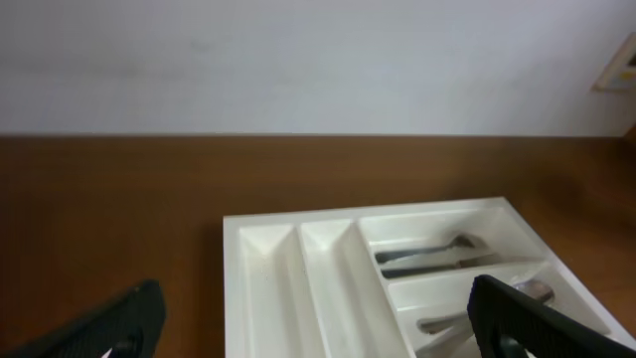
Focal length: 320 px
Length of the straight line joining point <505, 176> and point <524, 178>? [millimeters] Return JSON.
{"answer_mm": 43}

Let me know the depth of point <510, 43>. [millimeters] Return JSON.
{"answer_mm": 630}

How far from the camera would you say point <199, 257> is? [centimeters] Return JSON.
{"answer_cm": 41.6}

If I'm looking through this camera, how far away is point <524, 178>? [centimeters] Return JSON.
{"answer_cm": 65.6}

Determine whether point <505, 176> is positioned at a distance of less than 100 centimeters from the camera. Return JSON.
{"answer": true}

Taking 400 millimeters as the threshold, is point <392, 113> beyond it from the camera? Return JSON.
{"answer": true}

